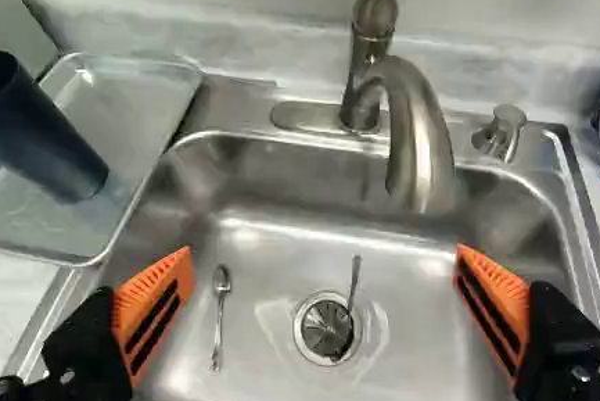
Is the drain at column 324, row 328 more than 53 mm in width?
yep

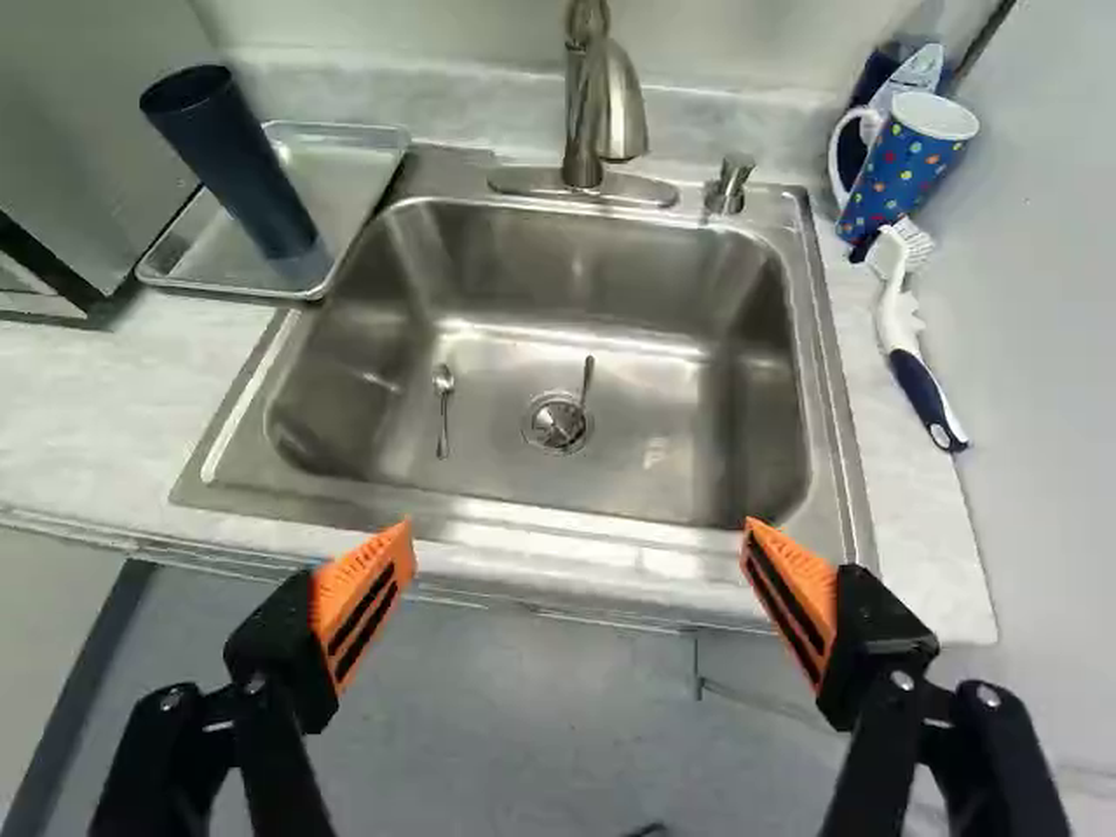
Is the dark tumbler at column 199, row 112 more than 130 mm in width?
nope

